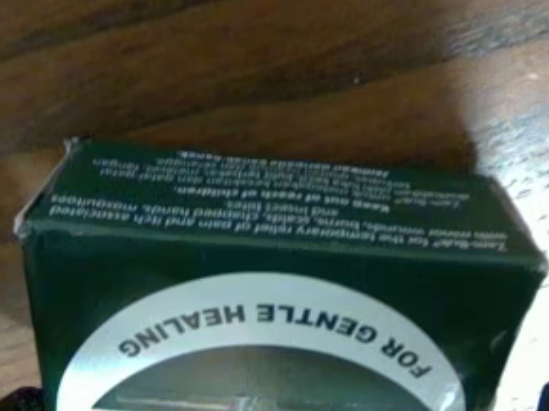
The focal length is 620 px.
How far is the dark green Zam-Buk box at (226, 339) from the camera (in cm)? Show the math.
Real size ≈ 6.0 cm
Endpoints: (36, 339), (512, 339)
Apparent size = 512 − 36 = 476 px
Distance = focal length × real size / apparent size = 620 × 6.0 / 476 = 7.8 cm
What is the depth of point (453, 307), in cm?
7.4
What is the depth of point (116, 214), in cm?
7.3
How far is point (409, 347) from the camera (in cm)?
7.7
